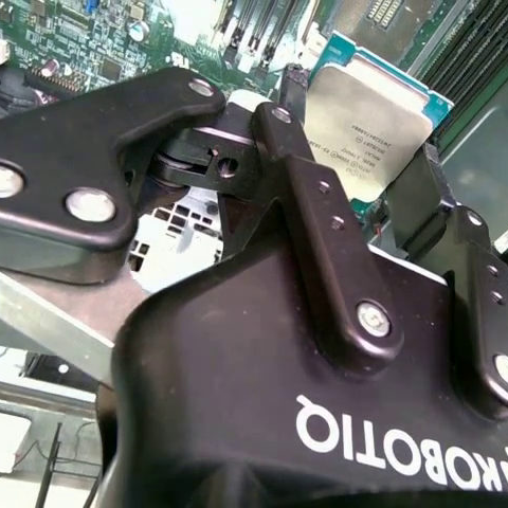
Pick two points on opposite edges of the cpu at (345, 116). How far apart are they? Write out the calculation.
True span ≈ 3.9 cm
Edge pixels: (307, 92), (410, 157)
Span in pixels = √((410 - 307)² + (157 - 92)²) = 122 px
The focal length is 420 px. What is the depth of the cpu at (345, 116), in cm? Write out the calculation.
Distance from the camera = focal length × true span / span in pixels = 420 × 3.9 / 122 = 13.4 cm
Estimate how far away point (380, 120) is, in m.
0.128
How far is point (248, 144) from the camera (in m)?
0.098
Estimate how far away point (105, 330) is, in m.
0.060
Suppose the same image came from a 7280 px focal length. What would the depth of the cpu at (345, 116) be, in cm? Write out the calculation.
Distance from the camera = focal length × true span / span in pixels = 7280 × 3.9 / 122 = 232.7 cm
